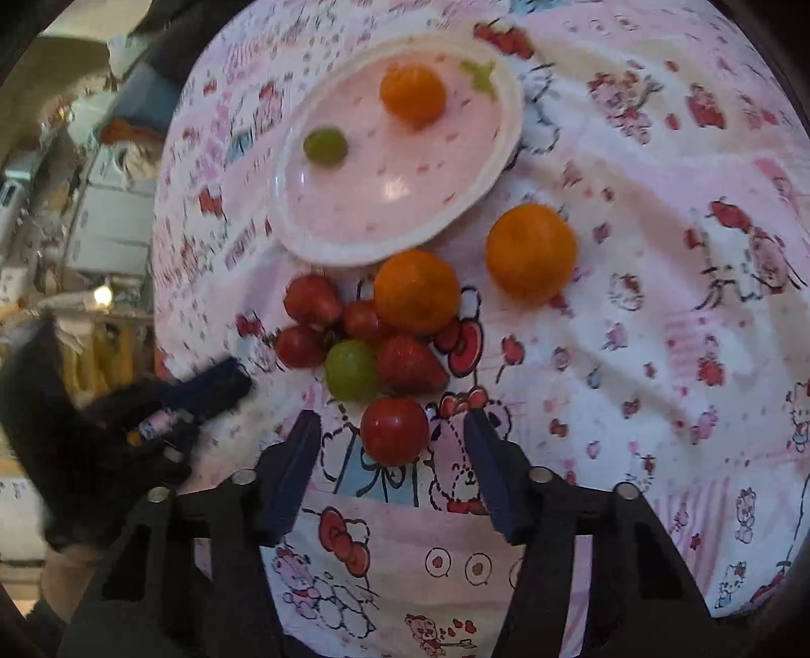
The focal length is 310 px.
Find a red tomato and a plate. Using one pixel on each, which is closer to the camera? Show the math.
Red tomato: at (394, 430), depth ≈ 13.4 cm
Plate: at (303, 243), depth ≈ 19.3 cm
Comparison: 13.4 < 19.3
Closer to the camera: red tomato
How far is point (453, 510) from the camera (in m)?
0.132
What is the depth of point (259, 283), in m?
0.228
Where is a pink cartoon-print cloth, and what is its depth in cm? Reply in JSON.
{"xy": [658, 329], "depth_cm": 9.8}
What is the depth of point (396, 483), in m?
0.151
